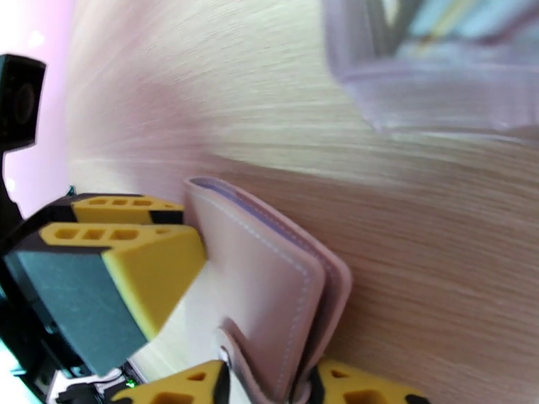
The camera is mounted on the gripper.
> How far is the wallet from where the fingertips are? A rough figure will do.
3 centimeters
